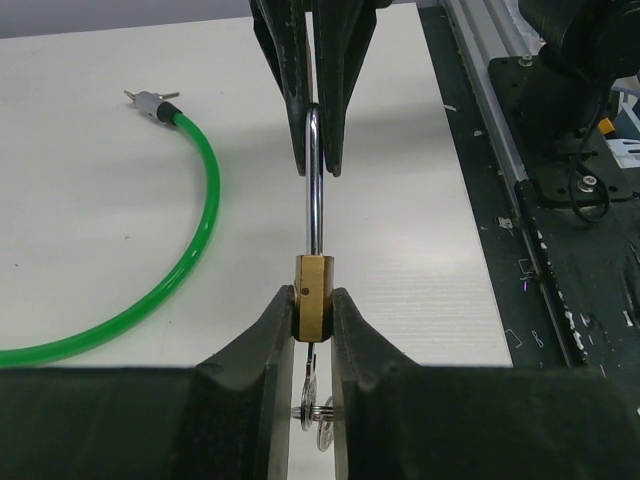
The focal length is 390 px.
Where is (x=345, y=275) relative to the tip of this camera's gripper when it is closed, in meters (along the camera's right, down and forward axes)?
(0.021, 0.004, 0.146)

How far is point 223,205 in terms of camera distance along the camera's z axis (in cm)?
34.4

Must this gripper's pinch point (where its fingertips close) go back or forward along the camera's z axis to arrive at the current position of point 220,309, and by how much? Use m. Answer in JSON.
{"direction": "forward", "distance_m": 0.139}

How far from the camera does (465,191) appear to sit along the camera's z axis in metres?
0.332

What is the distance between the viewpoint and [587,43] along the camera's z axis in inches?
10.42

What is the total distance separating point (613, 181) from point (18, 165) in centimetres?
56.1

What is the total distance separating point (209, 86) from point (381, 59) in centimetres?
20.2

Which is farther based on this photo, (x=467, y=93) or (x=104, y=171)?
(x=467, y=93)

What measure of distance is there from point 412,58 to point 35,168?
16.72 inches

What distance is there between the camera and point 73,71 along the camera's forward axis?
493 mm

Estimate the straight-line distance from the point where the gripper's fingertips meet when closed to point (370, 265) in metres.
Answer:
0.155

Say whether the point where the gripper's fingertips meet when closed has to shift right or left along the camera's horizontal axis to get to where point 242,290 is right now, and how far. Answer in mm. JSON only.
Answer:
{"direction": "left", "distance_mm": 57}

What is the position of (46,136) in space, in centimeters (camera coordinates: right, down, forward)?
(-30.4, -12.0, 42.2)

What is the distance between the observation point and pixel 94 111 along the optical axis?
1.446 ft

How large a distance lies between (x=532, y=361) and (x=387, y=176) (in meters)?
0.186

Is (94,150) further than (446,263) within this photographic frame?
Yes

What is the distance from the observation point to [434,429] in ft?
0.103

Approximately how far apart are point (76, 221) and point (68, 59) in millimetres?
300

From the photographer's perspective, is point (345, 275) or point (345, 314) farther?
point (345, 275)

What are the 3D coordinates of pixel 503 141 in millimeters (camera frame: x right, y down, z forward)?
(169, -97, 360)

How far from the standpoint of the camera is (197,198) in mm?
352

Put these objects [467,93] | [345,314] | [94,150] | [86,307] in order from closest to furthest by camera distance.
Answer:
[345,314], [86,307], [94,150], [467,93]

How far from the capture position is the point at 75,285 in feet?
1.019

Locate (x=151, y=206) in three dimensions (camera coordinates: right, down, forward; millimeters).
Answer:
(-155, -36, 351)

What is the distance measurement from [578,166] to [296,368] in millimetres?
277

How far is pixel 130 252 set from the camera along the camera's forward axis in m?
0.325

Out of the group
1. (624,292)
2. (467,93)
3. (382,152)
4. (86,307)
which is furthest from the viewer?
(467,93)
